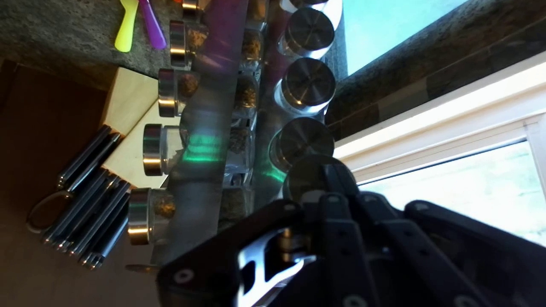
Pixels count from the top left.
Q: Which of the two, the spot at pixel (48, 235) or the lid @ (305, 180), is further from the camera?
A: spot at pixel (48, 235)
Q: How far back from the lens is the spot at pixel (44, 114) in millimeters? Leave out the unit.
A: 553
Q: Camera distance of the spot at pixel (502, 212) in millimeters? Leave out the unit.
A: 479
Q: How far is the lid @ (305, 180) away from the spot at pixel (105, 229) in millimeters? Leave out the unit.
A: 412
Q: Please give distance of the spot at pixel (44, 114) from the spot at pixel (207, 123). (in millimeters) Leave out the unit.
A: 451
Q: How far away from the viewer does the spot at pixel (207, 123) sit in millimeters? Leave out the unit.
A: 270
Q: Report the depth value at the spot at pixel (286, 210). (in millimeters) Leave out the unit.
A: 118
Q: Please tell me the depth of the spot at pixel (68, 227) as seen from the camera. (in millimeters) Leave out the unit.
A: 439
